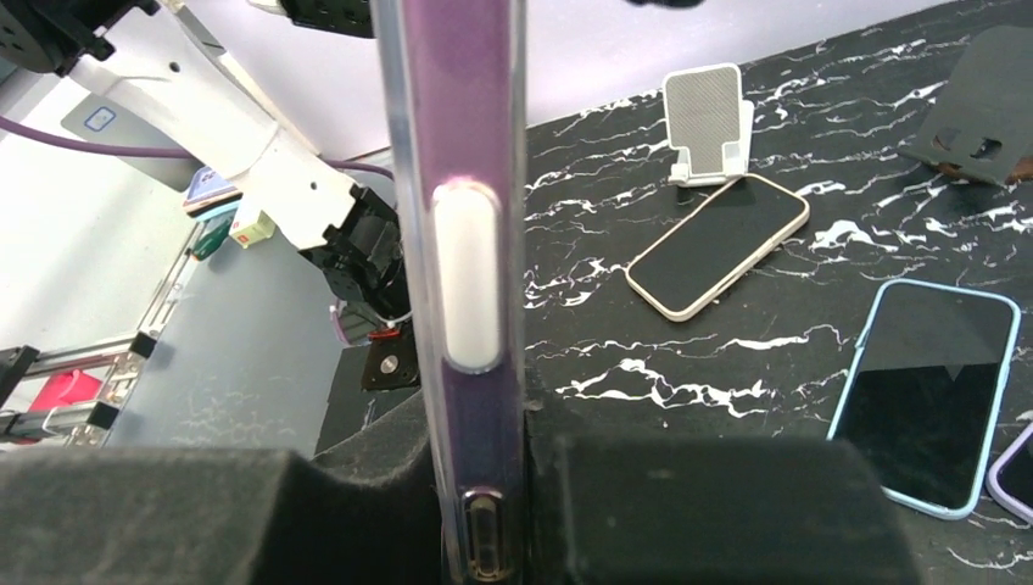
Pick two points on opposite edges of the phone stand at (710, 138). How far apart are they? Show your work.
Real size ≈ 10.3 cm
Edge pixels: (706, 67), (714, 184)
Size in pixels = √((714 − 706)² + (184 − 67)²) = 117 px
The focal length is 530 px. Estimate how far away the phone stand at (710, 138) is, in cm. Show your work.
Distance = focal length × real size ÷ size in pixels = 530 × 10.3 ÷ 117 = 46.7 cm
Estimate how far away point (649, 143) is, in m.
0.567
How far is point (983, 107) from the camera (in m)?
0.380
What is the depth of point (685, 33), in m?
0.609
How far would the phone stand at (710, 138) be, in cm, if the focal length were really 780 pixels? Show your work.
Distance = focal length × real size ÷ size in pixels = 780 × 10.3 ÷ 117 = 68.7 cm
